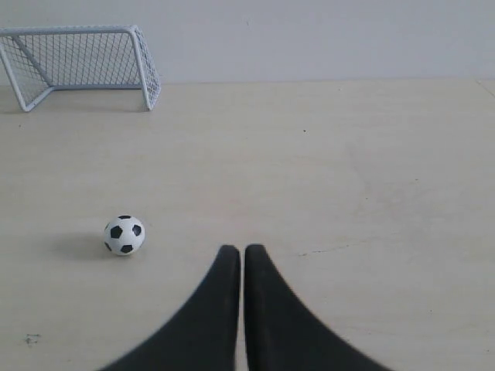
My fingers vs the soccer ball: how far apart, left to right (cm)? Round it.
The off-center distance of the soccer ball from the gripper centerline is 10 cm to the left.
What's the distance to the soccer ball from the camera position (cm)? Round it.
The camera sees the soccer ball at a depth of 34 cm.
